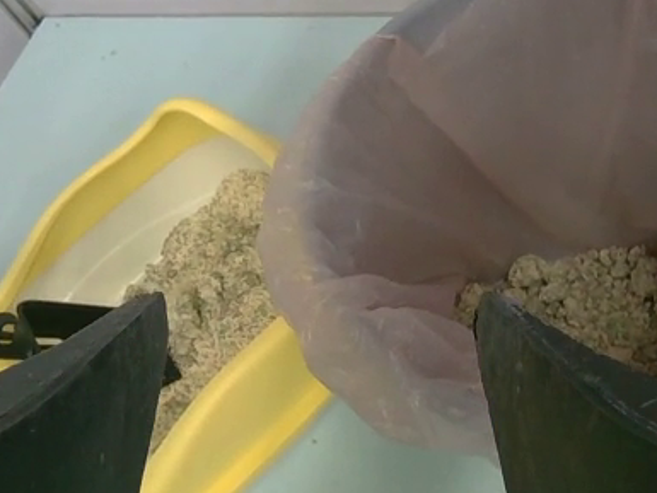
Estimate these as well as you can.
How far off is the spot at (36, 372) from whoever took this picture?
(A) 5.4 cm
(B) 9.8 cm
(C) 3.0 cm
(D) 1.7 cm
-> (B) 9.8 cm
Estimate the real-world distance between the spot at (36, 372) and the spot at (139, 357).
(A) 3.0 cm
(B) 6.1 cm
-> (A) 3.0 cm
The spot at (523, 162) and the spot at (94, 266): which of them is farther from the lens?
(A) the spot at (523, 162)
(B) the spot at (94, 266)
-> (B) the spot at (94, 266)
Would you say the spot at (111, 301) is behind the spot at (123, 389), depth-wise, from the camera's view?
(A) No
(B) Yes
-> (B) Yes
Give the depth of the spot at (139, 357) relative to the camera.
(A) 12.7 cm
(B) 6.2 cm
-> (A) 12.7 cm
